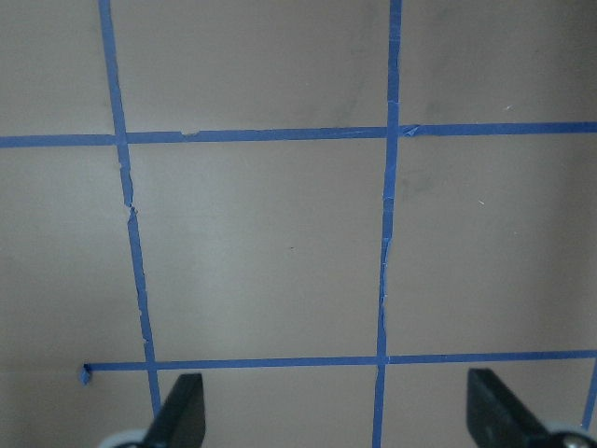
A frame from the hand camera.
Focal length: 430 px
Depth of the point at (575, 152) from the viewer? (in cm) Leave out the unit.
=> 39.4
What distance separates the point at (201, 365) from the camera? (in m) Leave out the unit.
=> 0.455
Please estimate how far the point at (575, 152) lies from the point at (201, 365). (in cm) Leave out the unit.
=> 41.8
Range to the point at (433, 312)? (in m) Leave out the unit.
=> 0.441
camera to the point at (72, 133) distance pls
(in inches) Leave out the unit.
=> 15.1
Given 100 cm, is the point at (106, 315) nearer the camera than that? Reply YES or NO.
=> YES.
